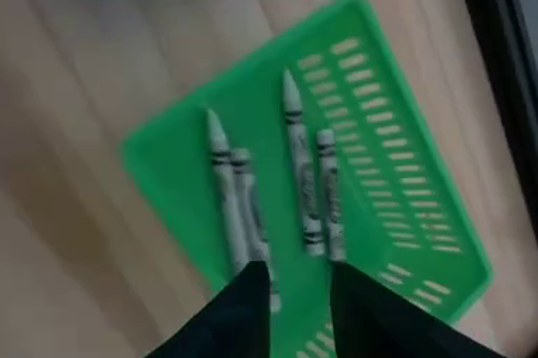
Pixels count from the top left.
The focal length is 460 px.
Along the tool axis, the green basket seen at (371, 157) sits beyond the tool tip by 12.4 cm.
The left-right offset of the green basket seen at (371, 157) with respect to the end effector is 4.4 cm right.
